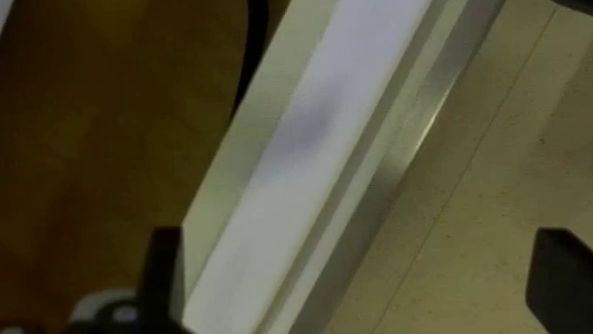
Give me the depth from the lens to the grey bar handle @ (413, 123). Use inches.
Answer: 12.0 in
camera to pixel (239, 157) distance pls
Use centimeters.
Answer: 25.5 cm
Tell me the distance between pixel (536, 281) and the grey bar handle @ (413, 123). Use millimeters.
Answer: 149 mm
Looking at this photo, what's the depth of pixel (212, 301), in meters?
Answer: 0.277 m
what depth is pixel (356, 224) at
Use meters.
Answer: 0.309 m
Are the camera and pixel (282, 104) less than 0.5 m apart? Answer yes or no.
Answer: yes
